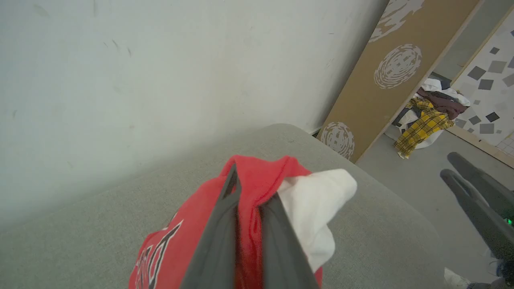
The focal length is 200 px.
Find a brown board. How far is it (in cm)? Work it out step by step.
Location: (386, 80)
Opposite edges: (365, 47), (419, 83)
Size in the image = sqrt((419 - 365)^2 + (83 - 47)^2) = 65 px
Physical size: about 22.1 cm
Distance from the camera = focal length * physical size / size in the image = 200 * 22.1 / 65 = 68.0 cm
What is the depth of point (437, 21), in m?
0.547
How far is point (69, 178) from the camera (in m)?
0.388
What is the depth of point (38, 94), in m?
0.279
